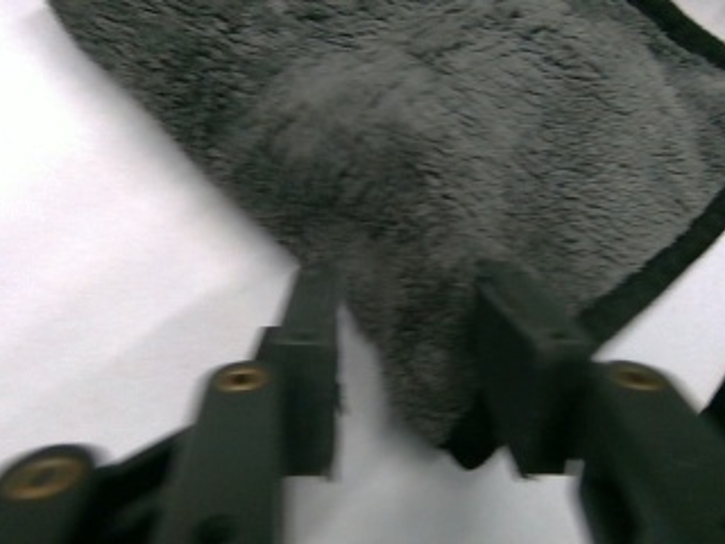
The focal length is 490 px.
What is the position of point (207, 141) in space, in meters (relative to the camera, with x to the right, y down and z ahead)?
(-0.041, -0.035, 0.130)

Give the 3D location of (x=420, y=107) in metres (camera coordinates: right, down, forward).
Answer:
(0.016, -0.044, 0.133)

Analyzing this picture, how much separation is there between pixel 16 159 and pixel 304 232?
8.7 centimetres

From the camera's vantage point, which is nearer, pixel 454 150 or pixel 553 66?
pixel 454 150

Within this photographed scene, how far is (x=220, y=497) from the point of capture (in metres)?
0.05

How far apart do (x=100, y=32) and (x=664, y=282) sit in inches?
6.50

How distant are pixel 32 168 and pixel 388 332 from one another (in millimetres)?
109

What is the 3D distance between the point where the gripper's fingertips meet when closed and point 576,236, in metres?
0.05

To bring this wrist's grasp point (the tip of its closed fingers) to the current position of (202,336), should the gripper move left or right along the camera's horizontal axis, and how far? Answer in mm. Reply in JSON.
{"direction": "left", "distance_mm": 48}

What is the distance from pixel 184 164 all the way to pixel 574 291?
11.0cm

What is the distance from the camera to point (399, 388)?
0.329 ft

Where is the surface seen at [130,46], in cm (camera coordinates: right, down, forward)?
(-6.1, -5.9, 12.8)

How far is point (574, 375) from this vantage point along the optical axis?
72mm

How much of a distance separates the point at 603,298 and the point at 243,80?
11.1 cm

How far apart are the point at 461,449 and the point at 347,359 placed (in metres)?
0.03

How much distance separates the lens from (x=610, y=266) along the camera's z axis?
0.408 feet

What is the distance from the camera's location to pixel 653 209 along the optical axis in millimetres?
136

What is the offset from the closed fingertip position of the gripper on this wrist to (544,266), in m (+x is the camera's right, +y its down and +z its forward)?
(0.037, -0.009, 0.008)

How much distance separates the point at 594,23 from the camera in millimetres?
163

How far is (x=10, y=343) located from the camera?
4.53 inches

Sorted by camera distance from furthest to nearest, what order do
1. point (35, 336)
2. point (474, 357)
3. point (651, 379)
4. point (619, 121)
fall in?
point (619, 121) → point (35, 336) → point (474, 357) → point (651, 379)

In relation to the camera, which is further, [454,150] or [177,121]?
[177,121]

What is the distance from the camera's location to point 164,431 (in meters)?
0.11

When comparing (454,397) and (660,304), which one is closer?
(454,397)

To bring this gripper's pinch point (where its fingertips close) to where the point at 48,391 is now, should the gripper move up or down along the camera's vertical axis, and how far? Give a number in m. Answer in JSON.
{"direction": "down", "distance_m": 0.020}

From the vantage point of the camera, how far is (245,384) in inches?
2.67

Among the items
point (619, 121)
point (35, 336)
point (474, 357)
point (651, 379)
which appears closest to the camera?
point (651, 379)
